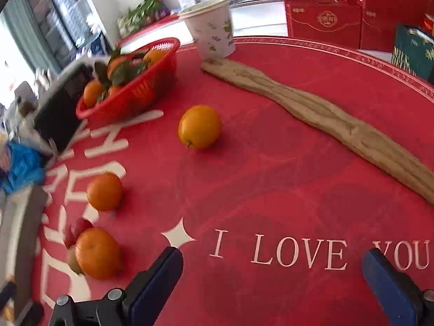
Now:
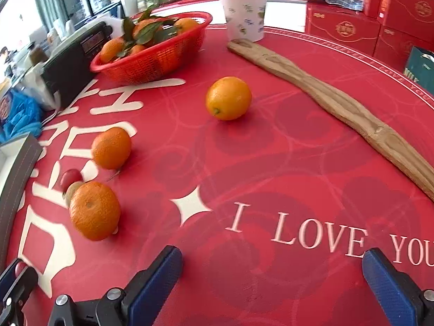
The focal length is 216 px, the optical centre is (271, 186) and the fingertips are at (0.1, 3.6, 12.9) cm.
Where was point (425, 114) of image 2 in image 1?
[410, 99]
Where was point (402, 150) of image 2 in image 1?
[381, 148]
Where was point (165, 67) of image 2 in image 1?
[143, 102]
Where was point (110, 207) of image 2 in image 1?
[109, 247]
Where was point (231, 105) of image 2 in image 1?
[202, 134]
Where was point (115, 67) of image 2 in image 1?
[97, 111]
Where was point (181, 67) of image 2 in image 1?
[159, 98]
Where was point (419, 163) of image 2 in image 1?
[402, 158]
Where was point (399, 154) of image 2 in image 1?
[378, 153]
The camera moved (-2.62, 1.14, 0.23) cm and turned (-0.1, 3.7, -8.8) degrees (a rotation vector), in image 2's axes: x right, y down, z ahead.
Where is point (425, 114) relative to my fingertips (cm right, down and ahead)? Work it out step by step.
Match in image 1: (410, 99)
Lens distortion: too large to triangulate
Estimated depth ~ 18.1 cm
Right of the camera ~ 16.7 cm
Down from the camera ~ -7.9 cm
Offset = (right, down, depth) - fingertips = (16.7, -7.9, 18.1) - (0.1, 3.6, 12.9) = (16.6, -11.5, 5.2) cm
If I closed now, would that point be between the fingertips? no
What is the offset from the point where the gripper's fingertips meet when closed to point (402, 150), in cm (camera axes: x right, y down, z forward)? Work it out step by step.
Match in image 1: (381, 148)
Lens distortion: too large to triangulate
Estimated depth ~ 14.1 cm
Right of the camera ~ 10.0 cm
Down from the camera ~ -2.7 cm
Offset = (right, down, depth) - fingertips = (10.0, -2.7, 14.1) - (0.1, 3.6, 12.9) = (9.9, -6.3, 1.2) cm
If I closed now, would that point be between the fingertips? no
